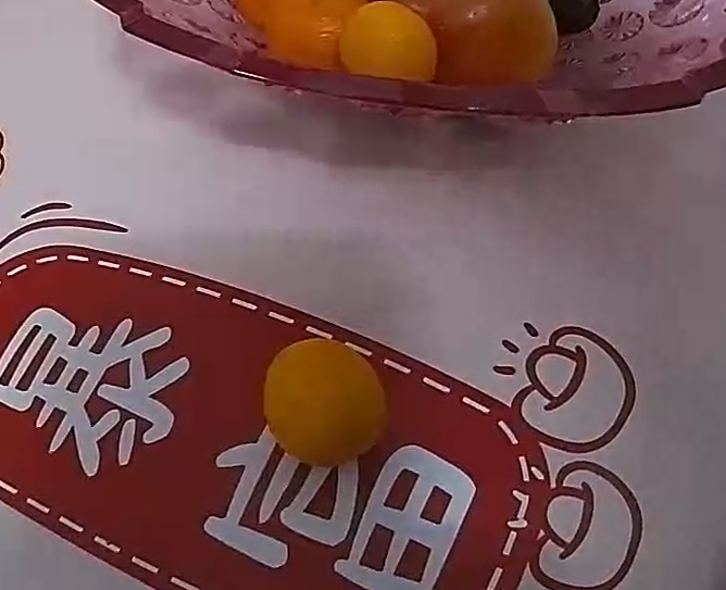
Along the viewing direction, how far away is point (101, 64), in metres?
0.295 m, roughly.
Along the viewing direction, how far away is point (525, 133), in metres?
0.264 m, roughly.
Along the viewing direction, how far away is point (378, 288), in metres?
0.221 m, roughly.
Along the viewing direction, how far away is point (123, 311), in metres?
0.215 m, roughly.
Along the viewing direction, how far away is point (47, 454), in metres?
0.186 m, roughly.
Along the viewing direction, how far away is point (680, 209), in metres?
0.247 m, roughly.
